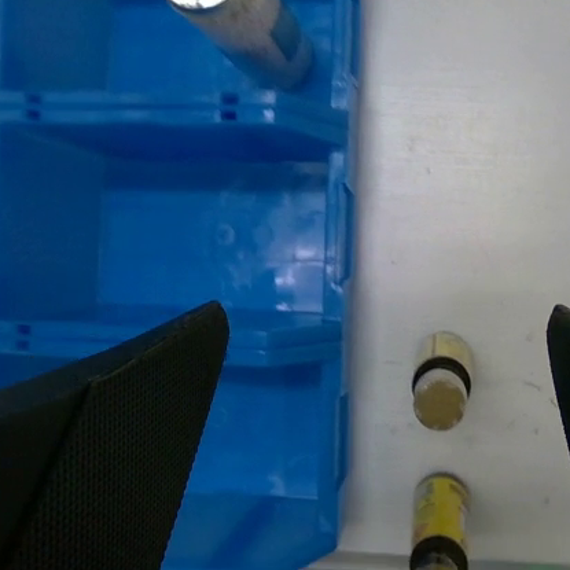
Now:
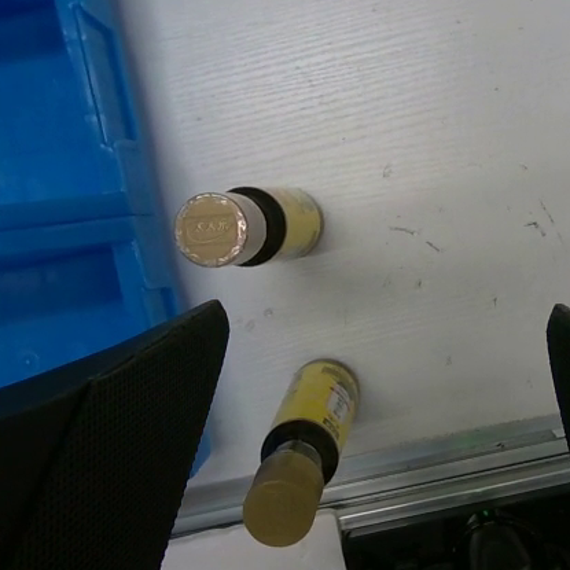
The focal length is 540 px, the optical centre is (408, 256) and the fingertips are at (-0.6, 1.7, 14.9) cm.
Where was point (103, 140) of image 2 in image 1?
[335, 281]
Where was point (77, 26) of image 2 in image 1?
[337, 196]
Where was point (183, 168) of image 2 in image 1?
[373, 298]
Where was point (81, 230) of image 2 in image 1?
[312, 350]
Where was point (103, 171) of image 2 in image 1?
[327, 300]
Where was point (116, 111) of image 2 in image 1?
[343, 256]
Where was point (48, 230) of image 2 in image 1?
[295, 350]
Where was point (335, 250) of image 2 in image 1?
[476, 389]
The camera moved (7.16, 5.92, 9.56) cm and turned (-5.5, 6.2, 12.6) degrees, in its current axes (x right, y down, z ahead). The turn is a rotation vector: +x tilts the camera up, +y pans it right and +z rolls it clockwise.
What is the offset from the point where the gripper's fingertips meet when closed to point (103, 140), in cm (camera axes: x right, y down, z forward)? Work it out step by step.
Match in image 1: (335, 281)
Lens distortion: small
With the camera's turn undone = (335, 281) rotated by (5.5, -6.2, -12.6) degrees = (277, 252)
Parallax in x = 277 - 103 = 174 px
Pixels from centre = 277 - 408 = -131 px
Depth = (focal length * move right - pixels from centre * move ahead) / parallax = (540 * 7.16 - (-131) * 9.56) / 174 = (3866.4 - (-1252.36)) / 174 = 5118.76 / 174 = 29.4 cm
Right of the camera ~ -16.8 cm
Down from the camera ~ -6.4 cm
From the fingertips = (right, down, depth) - fingertips = (-16.8, -6.4, 29.4) - (-0.6, 1.7, 14.9) = (-16.2, -8.1, 14.5) cm
Between the fingers? no
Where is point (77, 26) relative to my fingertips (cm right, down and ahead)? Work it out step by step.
Match in image 1: (337, 196)
Lens distortion: small
With the camera's turn undone = (337, 196) rotated by (5.5, -6.2, -12.6) degrees = (258, 166)
Parallax in x = 258 - 77 = 181 px
Pixels from centre = 258 - 408 = -150 px
Depth = (focal length * move right - pixels from centre * move ahead) / parallax = (540 * 7.16 - (-150) * 9.56) / 181 = (3866.4 - (-1434)) / 181 = 5300.4 / 181 = 29.3 cm
Right of the camera ~ -18.2 cm
Down from the camera ~ -12.7 cm
From the fingertips = (right, down, depth) - fingertips = (-18.2, -12.7, 29.3) - (-0.6, 1.7, 14.9) = (-17.6, -14.4, 14.4) cm
Between the fingers? no
